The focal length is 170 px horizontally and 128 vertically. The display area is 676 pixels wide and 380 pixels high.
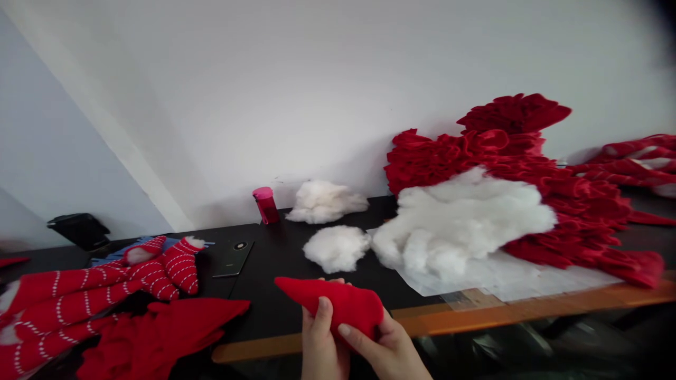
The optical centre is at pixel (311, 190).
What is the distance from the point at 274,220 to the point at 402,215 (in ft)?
1.574

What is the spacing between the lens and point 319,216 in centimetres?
60.1

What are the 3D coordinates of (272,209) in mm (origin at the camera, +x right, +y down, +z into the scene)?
(-157, 102, 678)

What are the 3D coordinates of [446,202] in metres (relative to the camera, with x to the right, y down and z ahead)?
(0.340, 0.040, 0.417)

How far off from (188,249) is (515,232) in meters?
0.809

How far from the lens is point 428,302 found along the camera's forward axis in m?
0.317

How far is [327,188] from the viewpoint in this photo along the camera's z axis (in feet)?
1.976

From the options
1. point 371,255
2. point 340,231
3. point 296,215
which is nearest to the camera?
point 371,255

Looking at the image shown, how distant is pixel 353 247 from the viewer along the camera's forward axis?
1.373 ft

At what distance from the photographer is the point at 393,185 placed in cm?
67.8

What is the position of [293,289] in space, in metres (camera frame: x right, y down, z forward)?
(-0.024, 0.188, 0.237)

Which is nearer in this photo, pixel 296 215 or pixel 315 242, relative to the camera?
pixel 315 242

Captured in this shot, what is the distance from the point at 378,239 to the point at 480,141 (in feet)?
1.461

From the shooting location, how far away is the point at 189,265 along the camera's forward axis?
446 millimetres

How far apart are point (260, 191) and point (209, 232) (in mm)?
354

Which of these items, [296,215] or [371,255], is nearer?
[371,255]

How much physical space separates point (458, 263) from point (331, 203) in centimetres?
38.2

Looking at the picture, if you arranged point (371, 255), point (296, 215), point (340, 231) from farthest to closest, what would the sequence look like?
point (296, 215) → point (340, 231) → point (371, 255)

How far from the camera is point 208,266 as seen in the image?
49.0 cm

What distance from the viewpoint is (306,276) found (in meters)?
0.421

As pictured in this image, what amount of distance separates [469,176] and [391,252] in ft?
1.014

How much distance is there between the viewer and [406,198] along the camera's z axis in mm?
503
